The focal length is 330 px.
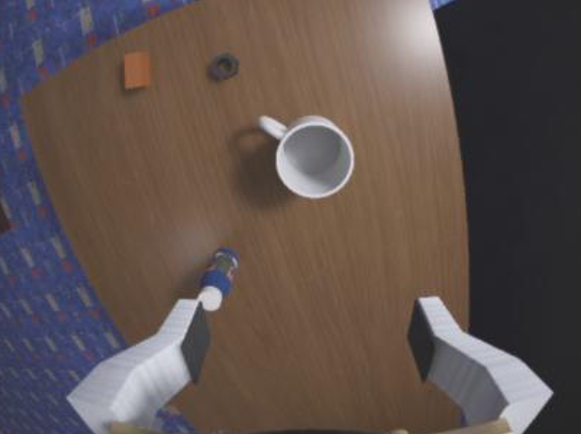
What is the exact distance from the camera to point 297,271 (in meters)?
0.519

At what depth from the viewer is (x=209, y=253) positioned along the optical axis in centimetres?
51.3

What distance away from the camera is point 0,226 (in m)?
1.132

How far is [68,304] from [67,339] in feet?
0.949

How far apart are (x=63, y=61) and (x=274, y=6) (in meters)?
1.054

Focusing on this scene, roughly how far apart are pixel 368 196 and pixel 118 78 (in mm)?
415

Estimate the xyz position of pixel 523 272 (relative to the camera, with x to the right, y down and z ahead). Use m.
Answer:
(0.655, 0.164, 0.755)

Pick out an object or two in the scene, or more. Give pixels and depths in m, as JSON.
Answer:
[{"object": "nut", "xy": [218, 65], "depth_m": 0.399}, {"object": "bottle", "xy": [218, 278], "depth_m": 0.432}, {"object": "mug", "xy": [312, 155], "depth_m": 0.446}, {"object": "block", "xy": [136, 70], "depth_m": 0.383}]

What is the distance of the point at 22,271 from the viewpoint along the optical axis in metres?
1.293

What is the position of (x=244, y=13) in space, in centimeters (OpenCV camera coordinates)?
(-6.6, -27.2, 37.9)

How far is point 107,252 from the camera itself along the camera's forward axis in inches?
20.51

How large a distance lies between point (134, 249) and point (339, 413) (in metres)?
0.568

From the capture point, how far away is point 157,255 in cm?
51.8

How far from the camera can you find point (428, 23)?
37.3 cm

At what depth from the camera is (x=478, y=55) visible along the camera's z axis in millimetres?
697
